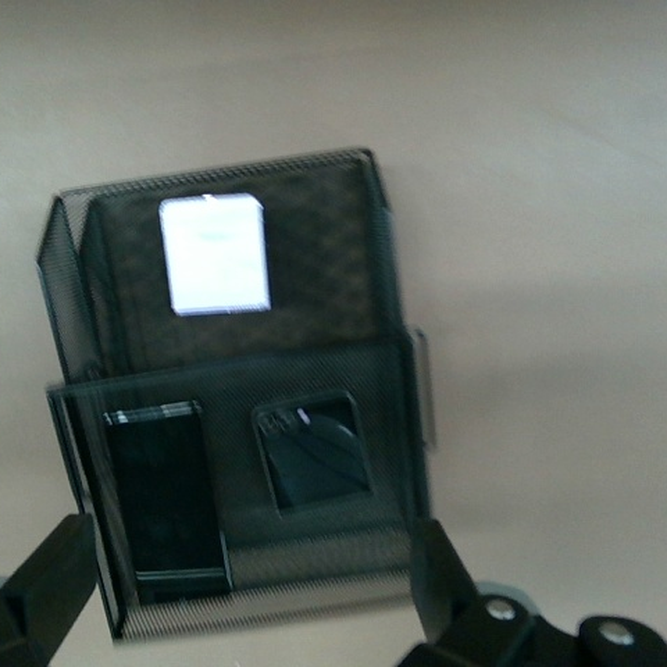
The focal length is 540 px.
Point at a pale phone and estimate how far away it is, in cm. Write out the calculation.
Location: (214, 253)
Endpoints: (209, 194), (219, 313)
Span in the image = sqrt((219 - 209)**2 + (313 - 194)**2) = 119 px
True span ~ 9.1 cm
Depth = focal length * true span / span in the image = 540 * 9.1 / 119 = 41.3 cm
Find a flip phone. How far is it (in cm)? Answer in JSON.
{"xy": [313, 450], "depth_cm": 40.0}
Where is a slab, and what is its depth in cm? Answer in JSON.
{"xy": [166, 500], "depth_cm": 40.4}
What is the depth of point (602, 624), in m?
0.10
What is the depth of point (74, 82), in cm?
45.9
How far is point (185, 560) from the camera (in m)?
0.42
